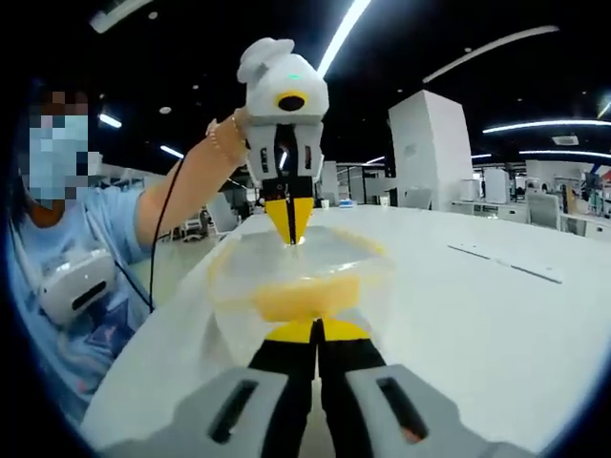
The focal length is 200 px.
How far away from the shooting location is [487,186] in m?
1.74

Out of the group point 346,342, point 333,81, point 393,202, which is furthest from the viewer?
point 393,202

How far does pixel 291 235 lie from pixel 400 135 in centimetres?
380.4

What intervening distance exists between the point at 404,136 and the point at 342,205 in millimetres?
2298

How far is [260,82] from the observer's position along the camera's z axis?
133 mm

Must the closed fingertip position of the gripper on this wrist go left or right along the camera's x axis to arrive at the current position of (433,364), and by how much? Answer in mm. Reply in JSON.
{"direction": "right", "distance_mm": 79}

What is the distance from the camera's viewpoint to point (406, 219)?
34.53 inches

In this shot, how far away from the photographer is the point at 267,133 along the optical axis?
0.18 m

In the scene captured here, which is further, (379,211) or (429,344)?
(379,211)

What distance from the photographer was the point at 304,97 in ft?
0.47

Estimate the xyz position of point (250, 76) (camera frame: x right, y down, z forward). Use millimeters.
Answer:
(-60, -139, 133)

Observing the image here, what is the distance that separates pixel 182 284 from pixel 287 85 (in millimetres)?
345

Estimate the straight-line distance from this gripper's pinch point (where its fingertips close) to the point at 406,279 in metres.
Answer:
0.19

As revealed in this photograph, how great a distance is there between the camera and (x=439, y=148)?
96.64 inches

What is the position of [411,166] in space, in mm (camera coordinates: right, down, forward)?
(1613, -1117, 3032)

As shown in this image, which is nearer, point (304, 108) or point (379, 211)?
point (304, 108)

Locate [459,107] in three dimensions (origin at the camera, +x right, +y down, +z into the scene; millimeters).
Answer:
(2655, -2327, 2485)

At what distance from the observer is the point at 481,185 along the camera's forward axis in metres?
2.07

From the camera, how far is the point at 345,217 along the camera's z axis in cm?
111.9

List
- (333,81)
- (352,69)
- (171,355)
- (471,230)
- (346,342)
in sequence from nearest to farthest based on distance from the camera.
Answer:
1. (346,342)
2. (171,355)
3. (471,230)
4. (352,69)
5. (333,81)

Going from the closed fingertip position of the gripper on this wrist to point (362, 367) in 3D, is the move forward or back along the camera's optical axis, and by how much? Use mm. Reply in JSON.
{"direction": "back", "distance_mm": 67}

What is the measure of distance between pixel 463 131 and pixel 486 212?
1495mm

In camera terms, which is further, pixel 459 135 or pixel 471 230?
pixel 459 135

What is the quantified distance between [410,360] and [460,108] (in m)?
4.27

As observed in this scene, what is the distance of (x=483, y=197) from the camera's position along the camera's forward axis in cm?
200.2

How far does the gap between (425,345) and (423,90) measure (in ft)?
11.88

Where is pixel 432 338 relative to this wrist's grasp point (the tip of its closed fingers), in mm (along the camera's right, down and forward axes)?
(93, 41, 13)
